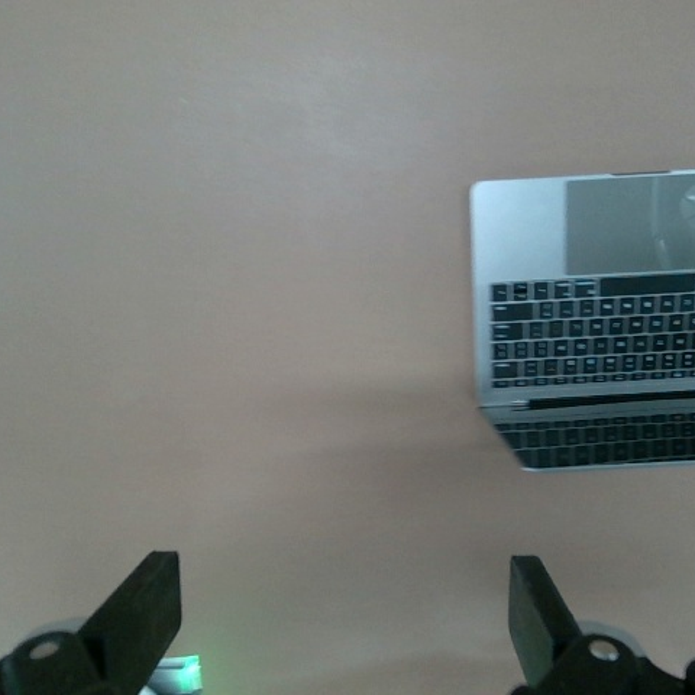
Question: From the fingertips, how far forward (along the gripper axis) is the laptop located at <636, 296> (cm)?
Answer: approximately 36.6 cm

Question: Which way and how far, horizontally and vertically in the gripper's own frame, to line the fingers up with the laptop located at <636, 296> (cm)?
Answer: right: 24.7 cm / up: 8.4 cm

